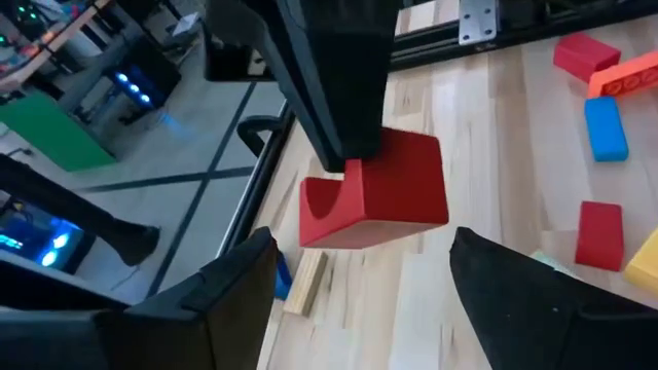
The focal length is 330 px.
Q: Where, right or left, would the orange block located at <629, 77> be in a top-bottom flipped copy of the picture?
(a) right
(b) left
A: (a) right
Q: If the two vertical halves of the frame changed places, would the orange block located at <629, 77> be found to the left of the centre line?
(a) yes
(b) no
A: (a) yes
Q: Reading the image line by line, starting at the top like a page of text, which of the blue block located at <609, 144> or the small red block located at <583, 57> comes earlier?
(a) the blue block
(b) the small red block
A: (b) the small red block
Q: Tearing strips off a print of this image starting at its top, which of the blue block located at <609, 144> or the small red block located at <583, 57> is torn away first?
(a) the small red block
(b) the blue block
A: (a) the small red block
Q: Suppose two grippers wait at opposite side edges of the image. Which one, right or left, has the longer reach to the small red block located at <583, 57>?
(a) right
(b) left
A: (b) left
